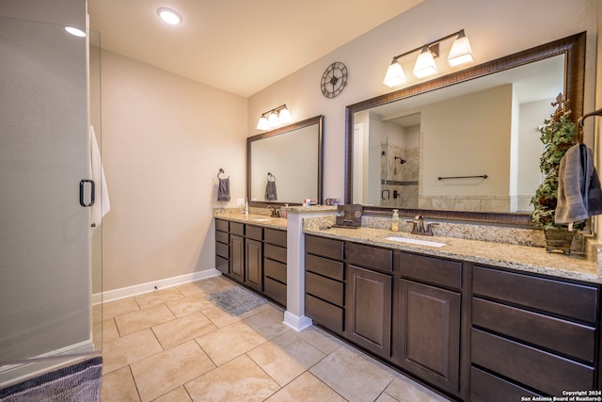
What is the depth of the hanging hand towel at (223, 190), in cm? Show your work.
Opposite edges: (223, 178), (223, 201)
Actual span ~ 34.0 cm
Span in the image = 201 - 178 = 23 px
Focal length ~ 240 px
Distance = focal length * actual span / span in the image = 240 * 34.0 / 23 = 354.8 cm
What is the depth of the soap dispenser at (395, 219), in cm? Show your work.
Opposite edges: (396, 209), (394, 231)
Actual span ~ 19.6 cm
Span in the image = sqrt((396 - 394)**2 + (231 - 209)**2) = 22 px
Distance = focal length * actual span / span in the image = 240 * 19.6 / 22 = 213.8 cm
